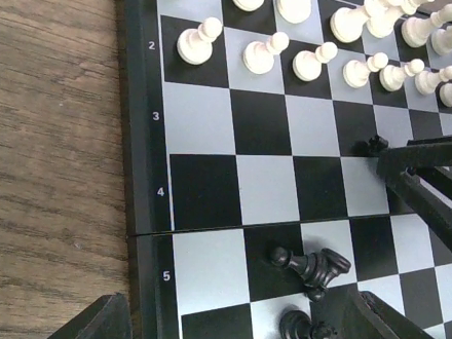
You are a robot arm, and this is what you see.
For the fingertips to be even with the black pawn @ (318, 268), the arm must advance 69 millimetres.
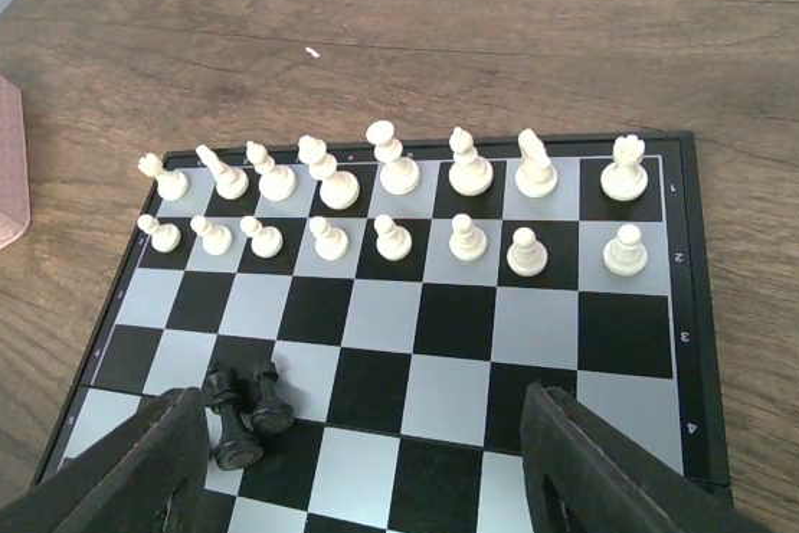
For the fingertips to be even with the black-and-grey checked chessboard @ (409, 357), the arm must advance 113 millimetres.
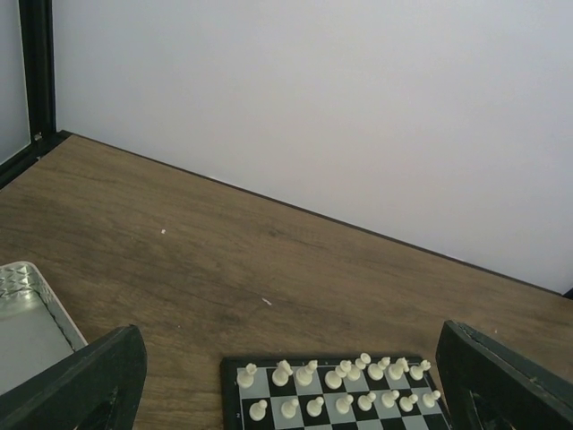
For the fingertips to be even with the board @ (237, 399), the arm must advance 172 millimetres.
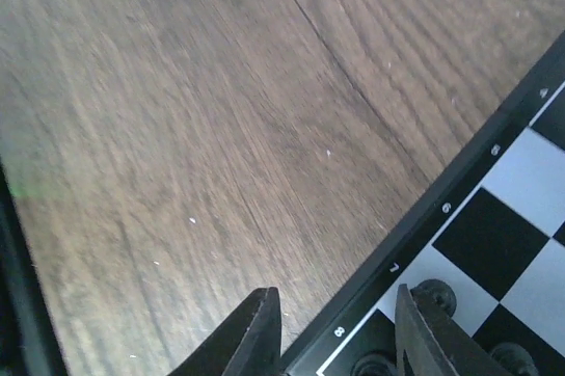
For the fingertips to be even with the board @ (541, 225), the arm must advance 58 millimetres.
